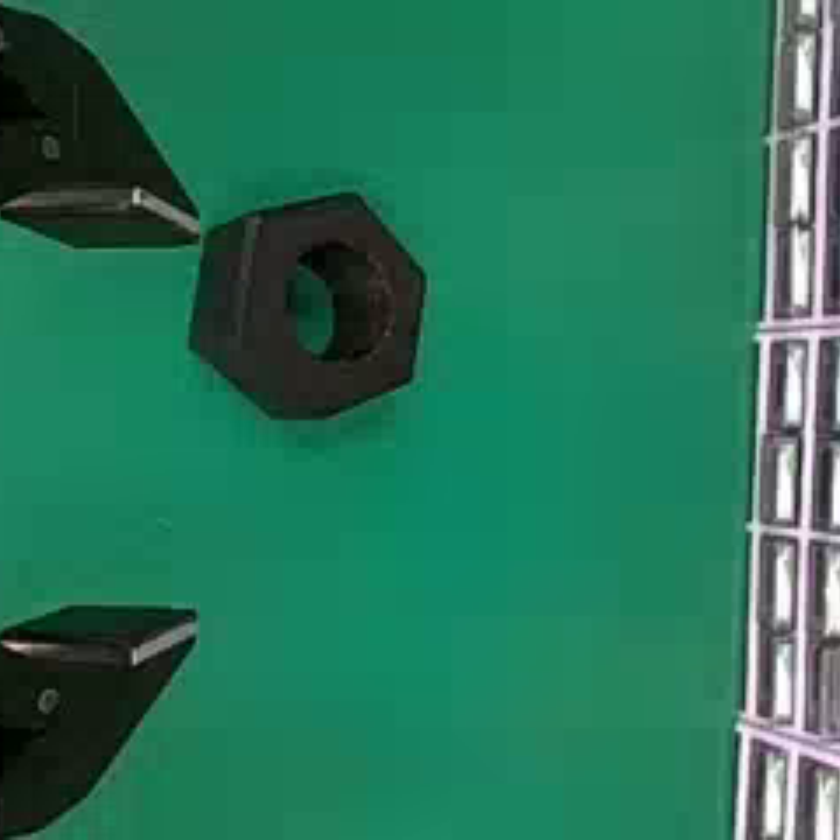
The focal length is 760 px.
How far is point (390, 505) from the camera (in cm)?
39.1
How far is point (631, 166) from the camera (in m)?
0.521
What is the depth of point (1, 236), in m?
0.277
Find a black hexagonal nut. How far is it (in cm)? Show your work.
Position in the image: (323, 236)
Edges: (195, 335), (424, 286)
Apparent span = √((424 − 195)² + (335 − 286)²) = 234 px
Real span ≈ 9.8 cm
Depth = focal length × real span / apparent span = 760 × 9.8 / 234 = 31.8 cm
